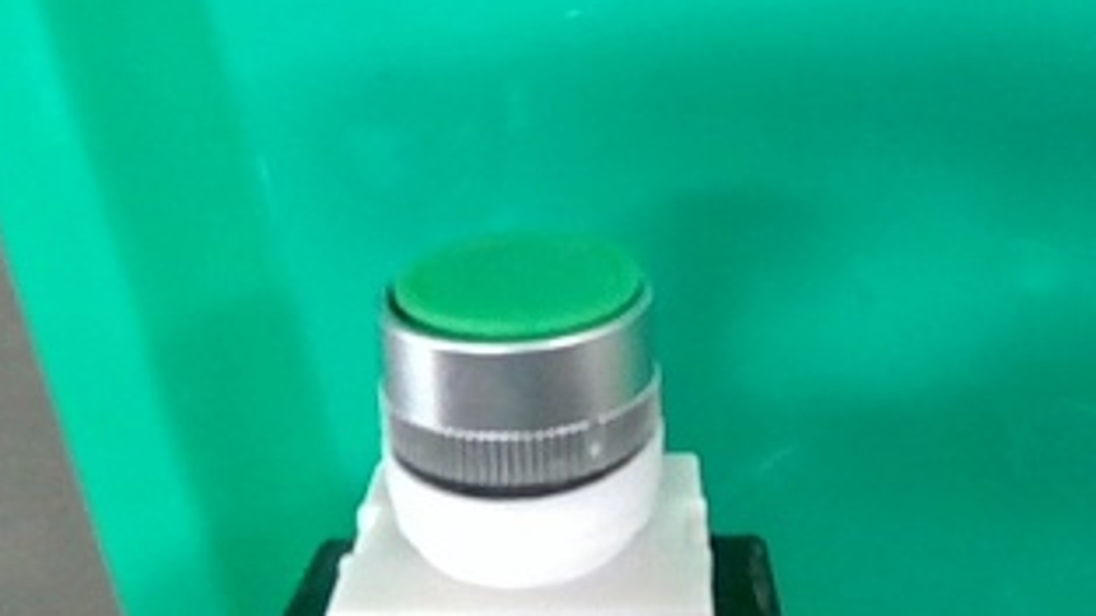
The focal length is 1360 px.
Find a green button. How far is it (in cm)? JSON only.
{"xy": [505, 285], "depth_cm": 13.8}
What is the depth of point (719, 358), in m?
0.202
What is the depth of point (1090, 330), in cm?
20.1
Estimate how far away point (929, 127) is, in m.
0.194
